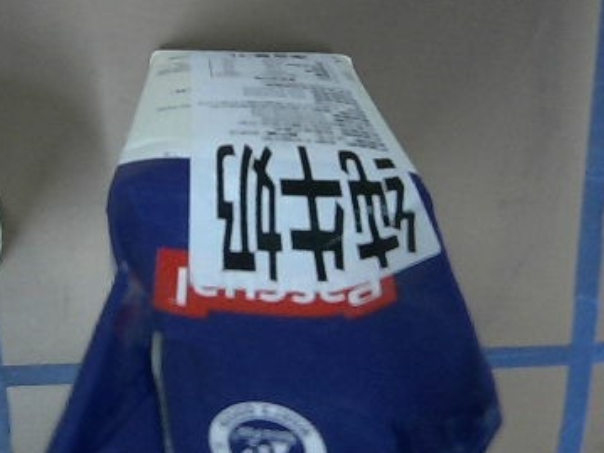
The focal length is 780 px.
Q1. please estimate depth for the spot at pixel (428, 135)
Use centimeters.
A1. 29.8

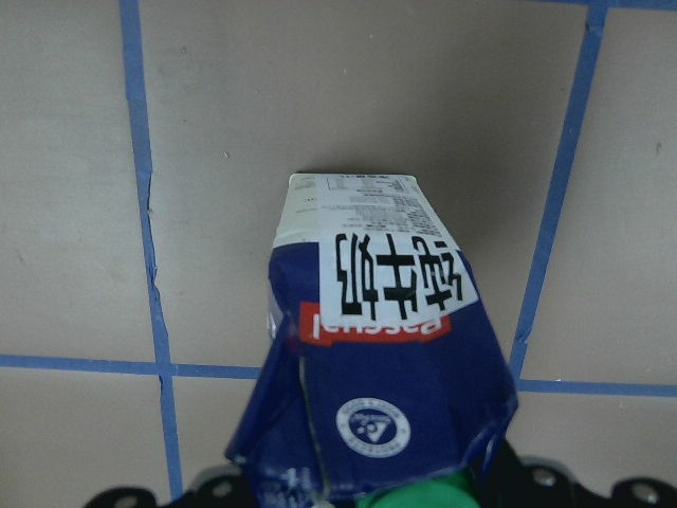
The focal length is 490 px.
Q2. please estimate depth for the spot at pixel (286, 424)
Use centimeters.
A2. 11.7

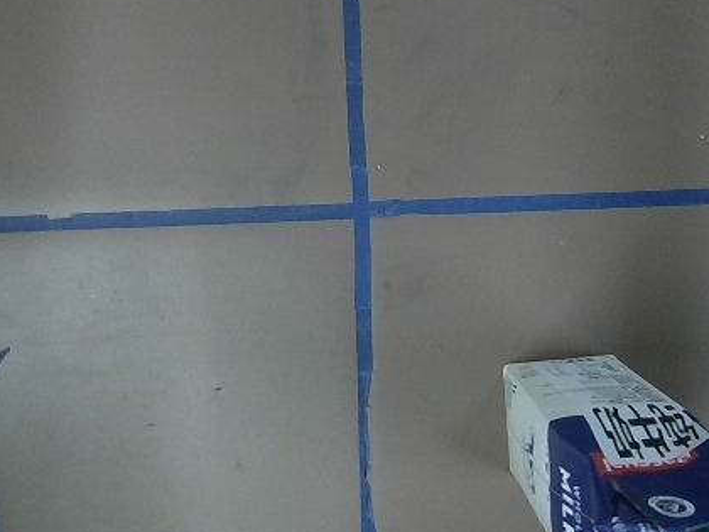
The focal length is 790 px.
Q3. please estimate depth for the spot at pixel (667, 271)
Use centimeters.
A3. 48.5

